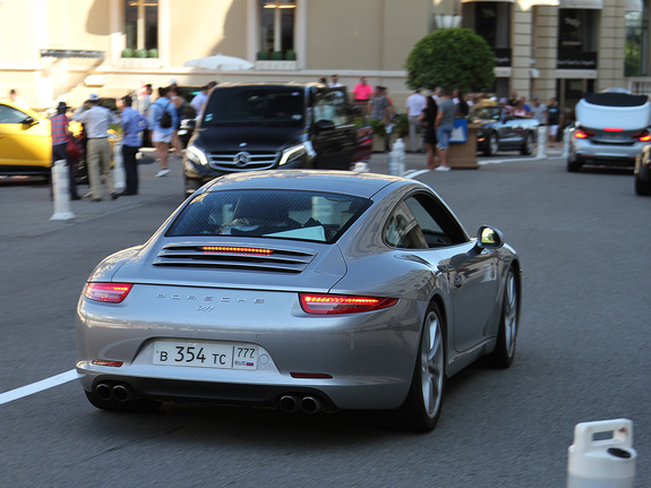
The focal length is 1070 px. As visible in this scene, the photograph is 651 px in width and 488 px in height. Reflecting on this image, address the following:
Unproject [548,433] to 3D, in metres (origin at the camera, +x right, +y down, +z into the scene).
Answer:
(1.17, 0.99, 5.64)

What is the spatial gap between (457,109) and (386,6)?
14699 mm

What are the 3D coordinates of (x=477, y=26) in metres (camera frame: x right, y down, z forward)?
(7.70, -11.04, 54.50)

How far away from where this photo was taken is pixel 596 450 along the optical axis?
3.17m

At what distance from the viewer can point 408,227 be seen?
240 inches

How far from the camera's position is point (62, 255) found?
13025mm

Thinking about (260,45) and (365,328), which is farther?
(260,45)

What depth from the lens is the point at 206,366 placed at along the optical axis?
5052 mm

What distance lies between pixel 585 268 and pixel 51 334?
6.51 meters

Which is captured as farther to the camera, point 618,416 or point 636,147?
point 636,147

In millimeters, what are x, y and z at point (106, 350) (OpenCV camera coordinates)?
(-1066, 519, 5214)

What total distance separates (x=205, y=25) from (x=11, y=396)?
38835 millimetres

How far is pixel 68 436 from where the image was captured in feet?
17.7

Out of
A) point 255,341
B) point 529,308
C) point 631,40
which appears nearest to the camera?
point 255,341

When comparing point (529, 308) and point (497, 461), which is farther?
point (529, 308)

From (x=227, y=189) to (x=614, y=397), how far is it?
8.67ft

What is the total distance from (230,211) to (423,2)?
38729 mm

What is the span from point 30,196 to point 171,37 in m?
24.6

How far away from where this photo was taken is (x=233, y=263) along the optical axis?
5.23 meters

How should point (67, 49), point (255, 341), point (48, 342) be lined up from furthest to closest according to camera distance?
point (67, 49) → point (48, 342) → point (255, 341)

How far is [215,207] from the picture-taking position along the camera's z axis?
5923 millimetres

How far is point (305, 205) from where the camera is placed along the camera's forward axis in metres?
5.77

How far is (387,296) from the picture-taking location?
5.17 metres
